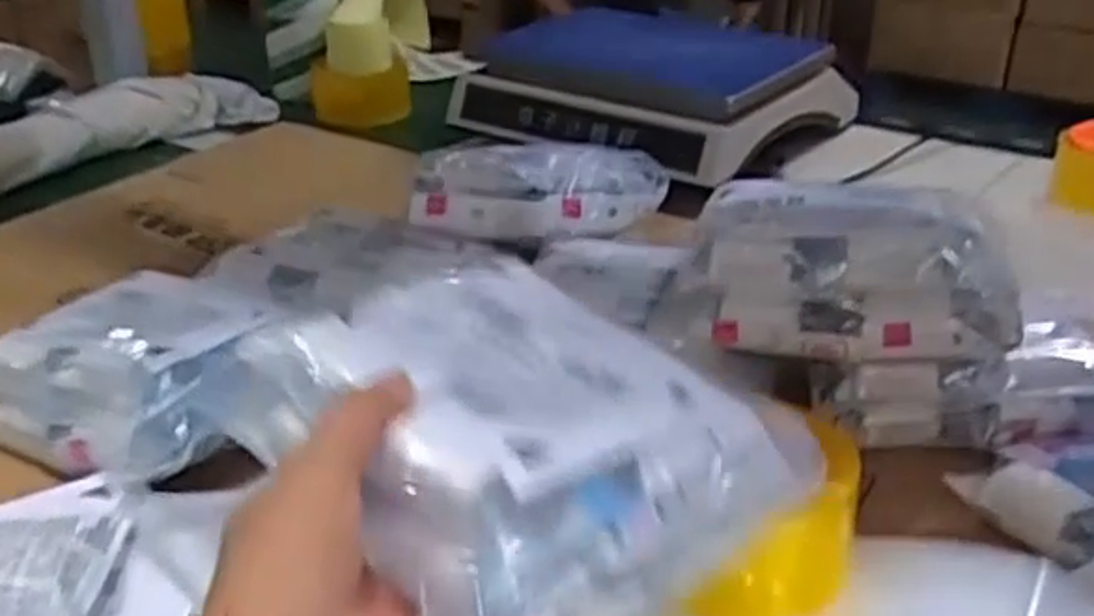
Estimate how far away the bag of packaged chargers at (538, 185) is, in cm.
78.7
